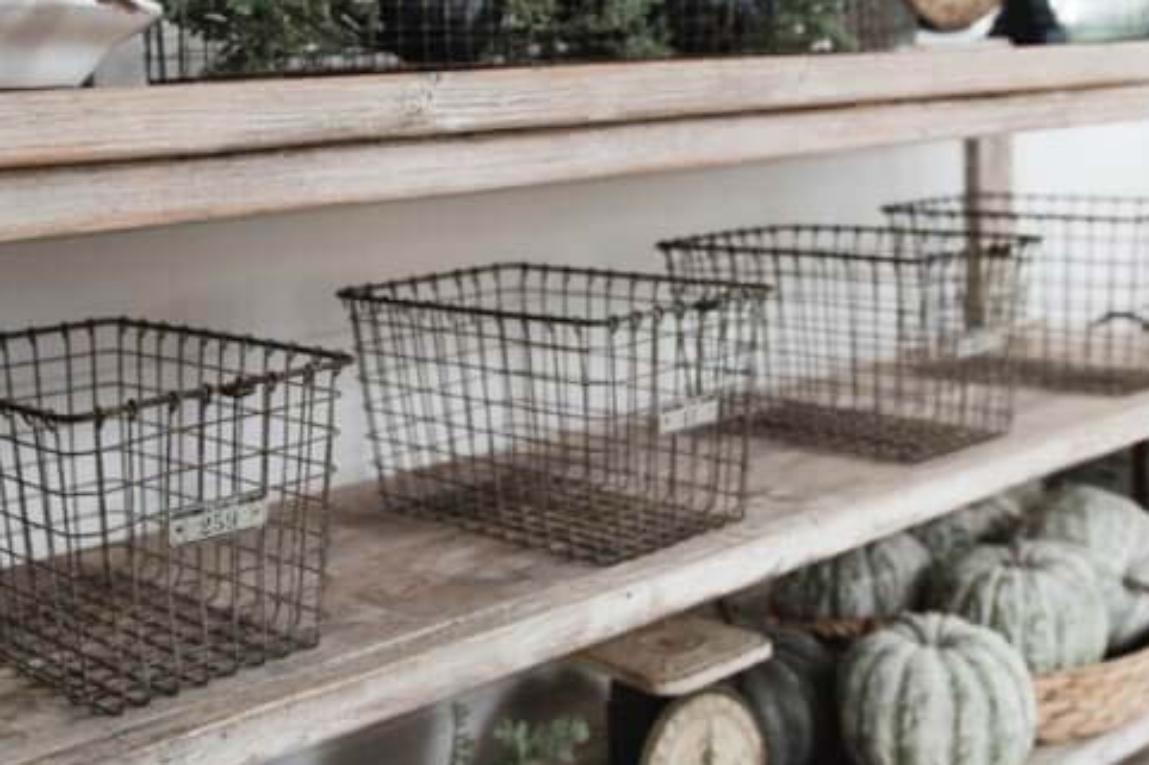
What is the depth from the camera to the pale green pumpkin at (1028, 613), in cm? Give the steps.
Edge pixels: (935, 601), (1113, 601)
Actual size parallel to the image plane ≈ 18.9 cm
Size in pixels = 1113 - 935 = 178 px
Focal length ≈ 1710 px
Depth = focal length * actual size / size in pixels = 1710 * 18.9 / 178 = 181.6 cm
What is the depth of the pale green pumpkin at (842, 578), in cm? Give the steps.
Edge pixels: (777, 613), (929, 556)
Actual size parallel to the image plane ≈ 17.4 cm
Size in pixels = sqrt((929 - 777)^2 + (613 - 556)^2) = 162 px
Depth = focal length * actual size / size in pixels = 1710 * 17.4 / 162 = 183.7 cm
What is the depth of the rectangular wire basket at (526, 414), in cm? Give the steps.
Edge pixels: (363, 414), (754, 414)
Actual size parallel to the image plane ≈ 35.7 cm
Size in pixels = 754 - 363 = 391 px
Depth = focal length * actual size / size in pixels = 1710 * 35.7 / 391 = 156.1 cm
